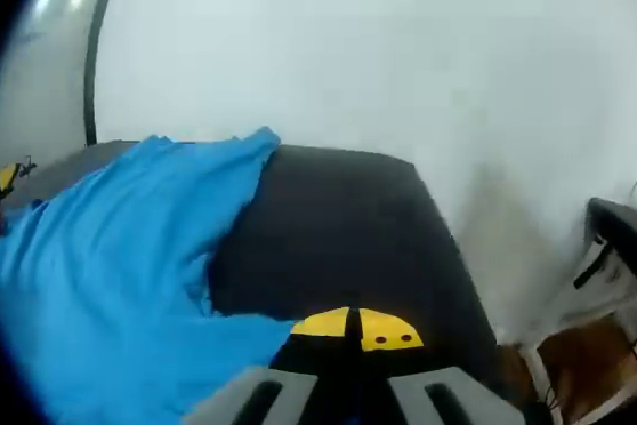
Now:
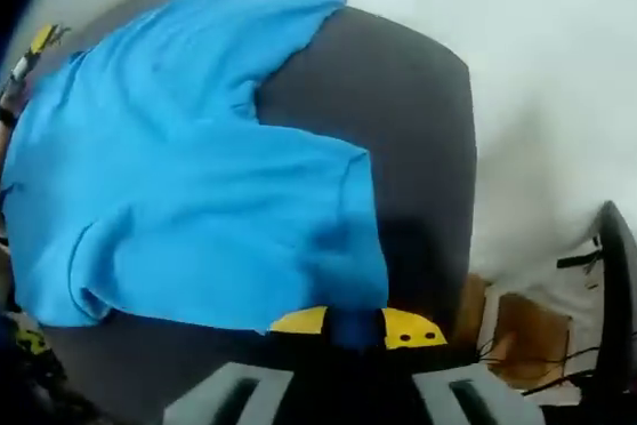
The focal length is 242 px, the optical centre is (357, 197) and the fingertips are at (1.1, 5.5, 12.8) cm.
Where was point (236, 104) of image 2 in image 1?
[190, 283]
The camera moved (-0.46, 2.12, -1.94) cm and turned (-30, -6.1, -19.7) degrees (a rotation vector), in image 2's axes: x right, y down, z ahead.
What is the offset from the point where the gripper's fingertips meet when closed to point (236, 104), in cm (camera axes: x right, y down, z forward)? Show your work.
Same point in image 1: (190, 283)
Lens distortion: too large to triangulate
Estimated depth ≈ 15.7 cm
Right of the camera ≈ -9.1 cm
Down from the camera ≈ -7.1 cm
From the fingertips = (right, down, depth) - fingertips = (-9.1, -7.1, 15.7) - (1.1, 5.5, 12.8) = (-10.2, -12.6, 2.9) cm
Is that point where the fingertips would close? no
